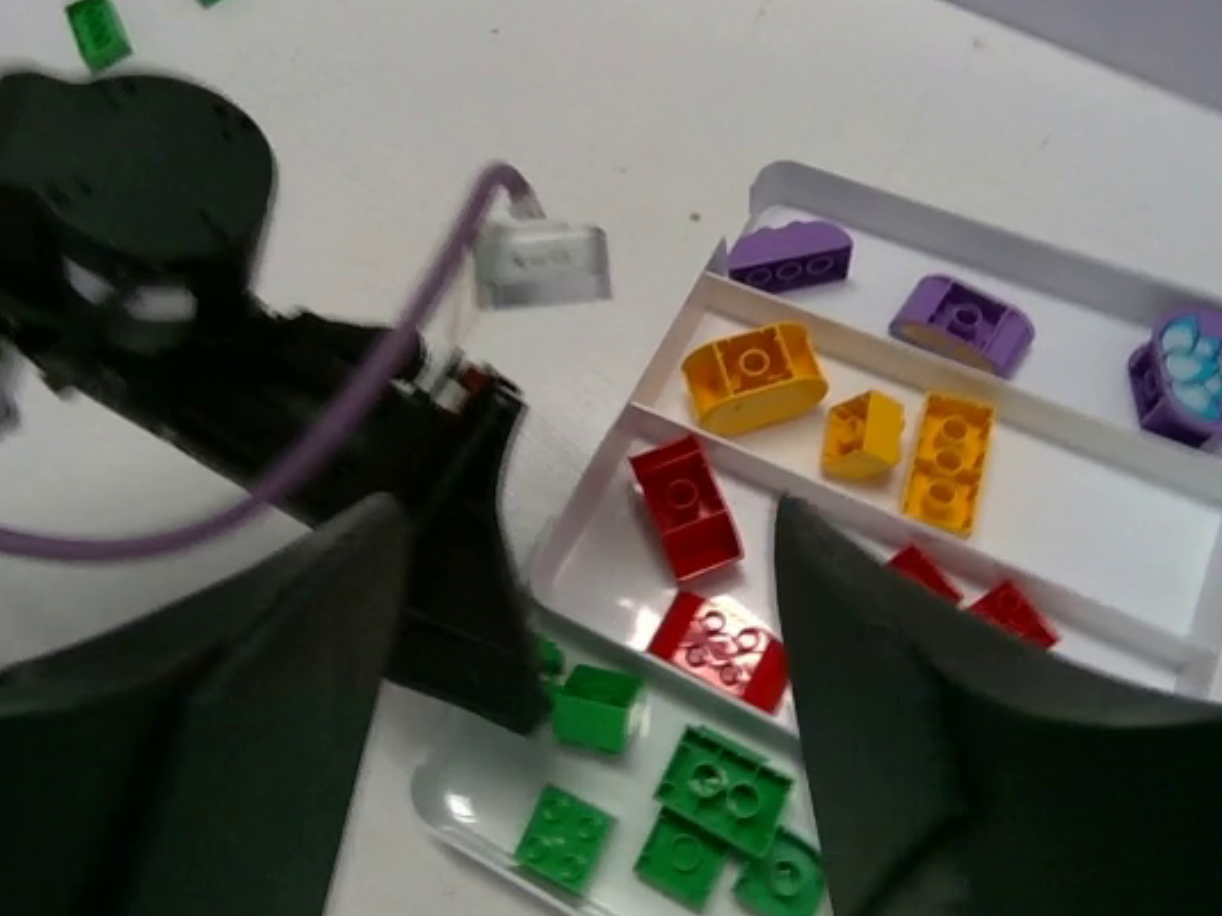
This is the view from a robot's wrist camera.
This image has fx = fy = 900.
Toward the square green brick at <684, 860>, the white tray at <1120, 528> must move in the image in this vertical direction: down.
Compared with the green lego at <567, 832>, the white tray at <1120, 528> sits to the right in the photo.
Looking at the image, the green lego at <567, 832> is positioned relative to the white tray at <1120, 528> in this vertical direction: down.
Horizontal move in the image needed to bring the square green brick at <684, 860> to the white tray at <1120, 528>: right.
